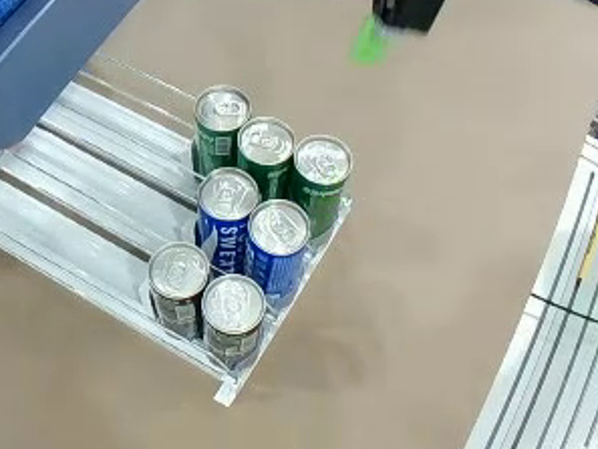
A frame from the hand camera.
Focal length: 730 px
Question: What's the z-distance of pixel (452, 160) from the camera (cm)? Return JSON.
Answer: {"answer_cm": 82.8}

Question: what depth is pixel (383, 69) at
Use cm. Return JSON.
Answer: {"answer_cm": 87.8}

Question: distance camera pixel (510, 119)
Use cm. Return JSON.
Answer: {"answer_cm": 86.8}

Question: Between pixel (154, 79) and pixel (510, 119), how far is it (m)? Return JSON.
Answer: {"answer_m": 0.431}

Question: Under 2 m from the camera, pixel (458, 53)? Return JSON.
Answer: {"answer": true}

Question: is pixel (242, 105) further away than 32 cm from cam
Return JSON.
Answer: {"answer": true}

